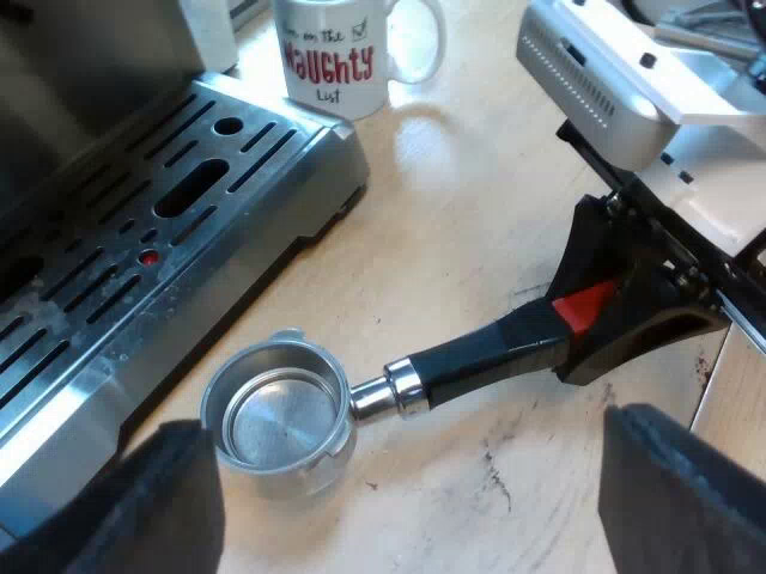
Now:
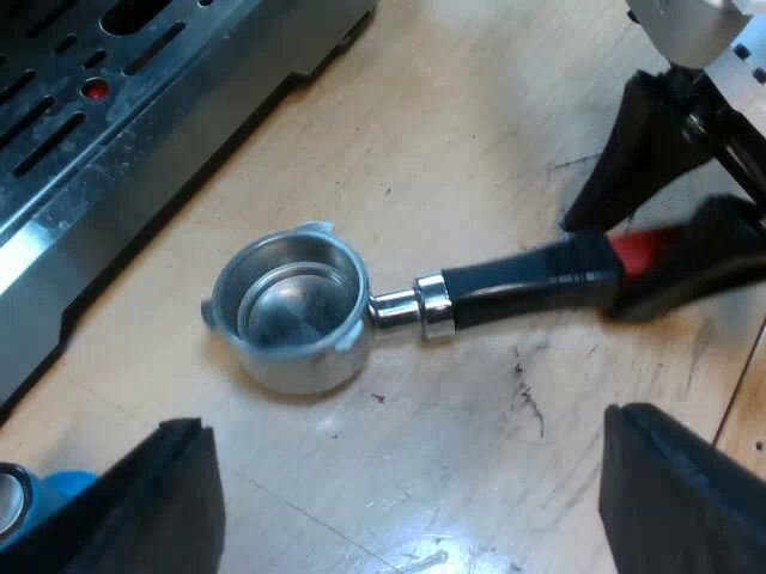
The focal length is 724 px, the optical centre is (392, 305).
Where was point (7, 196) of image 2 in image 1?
[82, 338]
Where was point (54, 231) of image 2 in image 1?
[116, 362]
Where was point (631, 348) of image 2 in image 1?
[583, 435]
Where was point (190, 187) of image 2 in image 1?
[221, 327]
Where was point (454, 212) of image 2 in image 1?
[432, 334]
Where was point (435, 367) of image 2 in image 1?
[418, 458]
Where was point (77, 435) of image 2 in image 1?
hidden
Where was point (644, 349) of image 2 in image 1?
[593, 434]
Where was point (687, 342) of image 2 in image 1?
hidden
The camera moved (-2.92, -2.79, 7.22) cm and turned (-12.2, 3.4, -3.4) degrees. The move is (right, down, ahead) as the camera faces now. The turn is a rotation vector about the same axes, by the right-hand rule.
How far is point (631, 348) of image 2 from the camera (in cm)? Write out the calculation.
In image 1: (583, 435)
Lens distortion: small
With the camera's turn undone = (583, 435) rotated by (12.2, -3.4, 3.4) degrees = (532, 288)
Parallax in x = 532 - 631 = -99 px
Pixels from centre = 532 - 392 = 140 px
Depth = (focal length * move right - pixels from centre * move ahead) / parallax = (724 * (-2.92) - 140 * 7.22) / (-99) = (-2114.08 - 1010.8) / (-99) = -3124.88 / (-99) = 31.6 cm
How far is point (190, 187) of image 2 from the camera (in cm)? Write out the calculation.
In image 1: (221, 327)
Lens distortion: small
With the camera's turn undone = (221, 327) rotated by (12.2, -3.4, 3.4) degrees = (175, 159)
Parallax in y = 159 - 187 = -28 px
Pixels from centre = 159 - 305 = -146 px
Depth = (focal length * move down - pixels from centre * move ahead) / parallax = (724 * (-2.79) - (-146) * 7.22) / (-28) = (-2019.96 - (-1054.12)) / (-28) = -965.84 / (-28) = 34.5 cm
